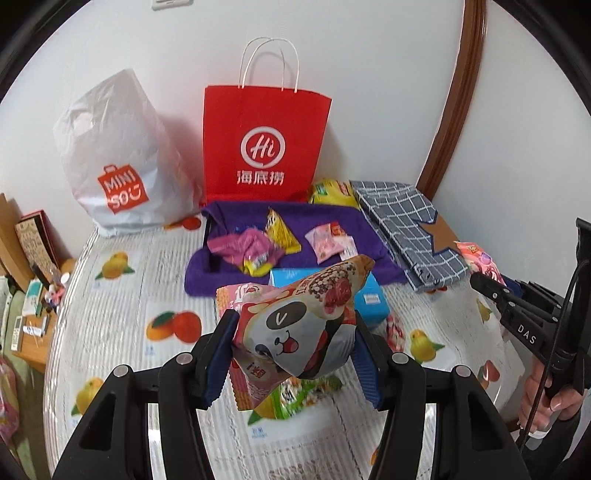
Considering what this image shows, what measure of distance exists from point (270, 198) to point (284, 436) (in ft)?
1.395

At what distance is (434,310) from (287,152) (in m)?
0.414

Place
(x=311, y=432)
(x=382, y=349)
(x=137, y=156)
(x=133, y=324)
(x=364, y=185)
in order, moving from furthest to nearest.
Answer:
(x=364, y=185)
(x=137, y=156)
(x=133, y=324)
(x=311, y=432)
(x=382, y=349)

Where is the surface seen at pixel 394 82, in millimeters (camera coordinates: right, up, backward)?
(270, 456, -420)

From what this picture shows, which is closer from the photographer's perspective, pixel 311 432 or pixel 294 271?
pixel 311 432

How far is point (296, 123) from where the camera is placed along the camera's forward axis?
14.35 inches

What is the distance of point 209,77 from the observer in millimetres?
336

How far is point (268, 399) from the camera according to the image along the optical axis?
224mm

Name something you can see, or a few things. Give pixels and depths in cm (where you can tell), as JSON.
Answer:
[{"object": "purple cloth tray", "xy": [229, 270]}, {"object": "panda-face snack bag", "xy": [299, 332], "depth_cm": 9.0}, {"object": "red-white snack", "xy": [395, 331], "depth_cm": 28.0}, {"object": "white Miniso bag", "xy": [118, 163], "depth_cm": 26.9}, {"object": "red paper bag", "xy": [264, 144], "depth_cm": 38.4}]

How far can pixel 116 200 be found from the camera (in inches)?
12.53

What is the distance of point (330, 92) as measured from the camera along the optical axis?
425 mm

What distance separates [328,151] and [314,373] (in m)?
0.561

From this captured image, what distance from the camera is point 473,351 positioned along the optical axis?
11.58 inches

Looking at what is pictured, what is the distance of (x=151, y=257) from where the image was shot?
34.9 cm

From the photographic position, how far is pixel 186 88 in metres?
0.336

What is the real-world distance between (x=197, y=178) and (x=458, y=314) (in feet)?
2.131

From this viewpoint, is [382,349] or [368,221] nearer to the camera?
[382,349]

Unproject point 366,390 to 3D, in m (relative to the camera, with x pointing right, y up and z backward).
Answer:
(0.029, -0.053, -0.075)
